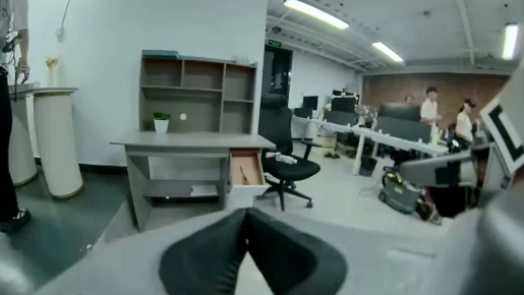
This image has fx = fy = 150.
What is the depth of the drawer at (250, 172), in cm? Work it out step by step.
Physical size ≈ 20.1 cm
Opposite edges: (230, 172), (262, 172)
Apparent size = 262 − 230 = 32 px
Distance = focal length × physical size ÷ apparent size = 150 × 20.1 ÷ 32 = 94.2 cm
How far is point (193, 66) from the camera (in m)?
1.179
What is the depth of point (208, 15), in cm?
110.6
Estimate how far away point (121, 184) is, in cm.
102.1
